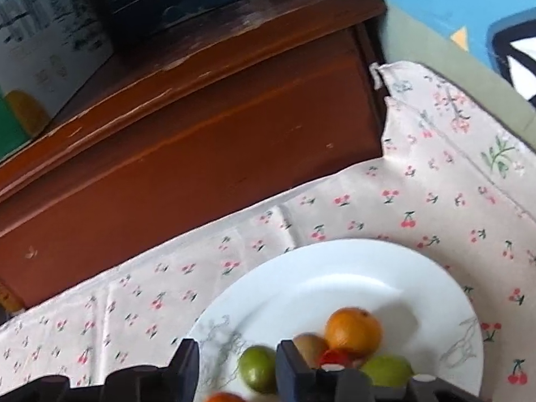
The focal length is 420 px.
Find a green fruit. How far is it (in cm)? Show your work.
Position in the image: (258, 368)
Edge pixels: (256, 345), (256, 392)
Span in pixels = 392 - 345 = 47 px
Real span ≈ 2.9 cm
Distance = focal length · real span / span in pixels = 420 · 2.9 / 47 = 25.9 cm
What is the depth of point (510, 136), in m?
0.189
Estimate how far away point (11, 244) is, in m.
0.393
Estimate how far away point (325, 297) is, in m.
0.296
